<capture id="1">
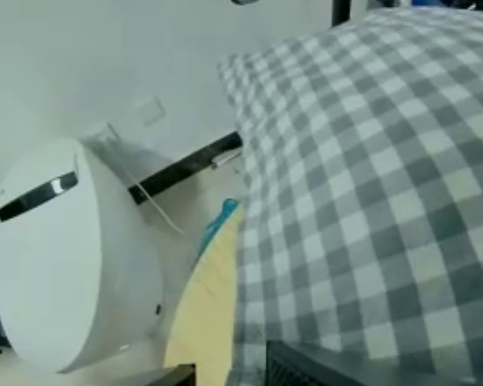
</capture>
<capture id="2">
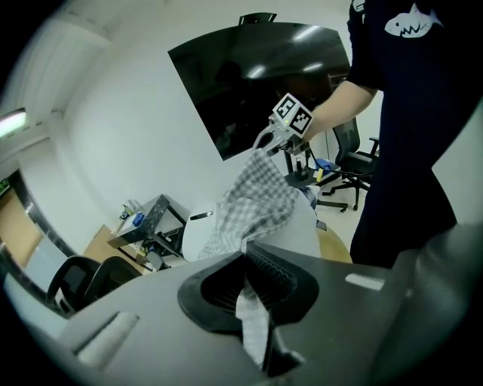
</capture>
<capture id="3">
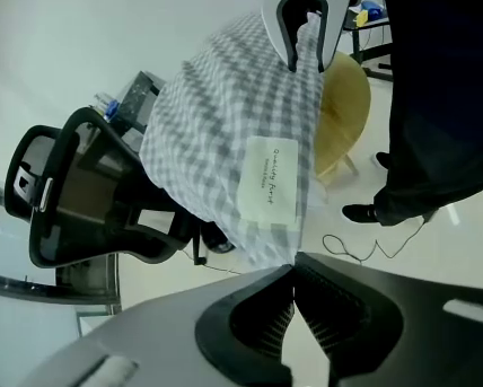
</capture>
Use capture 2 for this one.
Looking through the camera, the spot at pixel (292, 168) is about 94.1 centimeters away.
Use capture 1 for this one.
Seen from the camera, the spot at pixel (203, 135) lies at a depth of 111.9 centimeters.
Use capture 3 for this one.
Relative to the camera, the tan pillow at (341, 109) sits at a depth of 32.0 centimeters.
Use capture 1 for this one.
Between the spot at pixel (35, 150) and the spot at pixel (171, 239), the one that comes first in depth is the spot at pixel (35, 150).
